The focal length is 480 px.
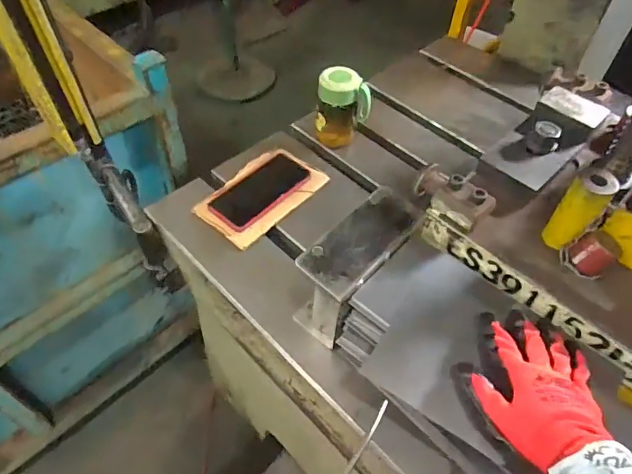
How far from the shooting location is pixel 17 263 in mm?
1004

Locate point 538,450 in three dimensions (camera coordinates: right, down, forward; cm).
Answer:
(17.3, 16.6, 37.2)

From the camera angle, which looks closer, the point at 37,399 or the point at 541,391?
the point at 541,391

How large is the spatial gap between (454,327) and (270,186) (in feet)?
2.063

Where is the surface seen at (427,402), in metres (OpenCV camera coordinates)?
(0.105, 0.155, 0.448)

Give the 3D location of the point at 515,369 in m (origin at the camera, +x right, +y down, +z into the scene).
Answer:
(0.176, 0.117, 0.422)

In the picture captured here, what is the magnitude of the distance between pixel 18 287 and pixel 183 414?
2.329 ft

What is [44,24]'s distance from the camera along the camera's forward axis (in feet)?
1.817

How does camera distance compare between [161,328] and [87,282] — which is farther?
[161,328]

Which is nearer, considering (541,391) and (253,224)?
(541,391)

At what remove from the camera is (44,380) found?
1.256 meters

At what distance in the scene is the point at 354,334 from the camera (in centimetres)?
55.3

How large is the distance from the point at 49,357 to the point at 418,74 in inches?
44.16

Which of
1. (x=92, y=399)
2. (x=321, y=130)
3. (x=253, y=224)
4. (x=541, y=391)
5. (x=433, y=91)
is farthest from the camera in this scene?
(x=92, y=399)

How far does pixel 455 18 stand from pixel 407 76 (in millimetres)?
351

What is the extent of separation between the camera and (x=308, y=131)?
2.765ft

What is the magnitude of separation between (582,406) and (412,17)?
2675 mm

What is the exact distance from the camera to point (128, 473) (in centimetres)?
148.8

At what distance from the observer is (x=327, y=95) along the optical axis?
78.0 centimetres

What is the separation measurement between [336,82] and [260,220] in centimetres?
25.7

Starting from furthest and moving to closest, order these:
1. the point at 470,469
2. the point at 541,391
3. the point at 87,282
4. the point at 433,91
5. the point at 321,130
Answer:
1. the point at 87,282
2. the point at 433,91
3. the point at 321,130
4. the point at 470,469
5. the point at 541,391

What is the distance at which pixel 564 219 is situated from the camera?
529 mm

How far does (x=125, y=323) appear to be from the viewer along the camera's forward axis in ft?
4.678
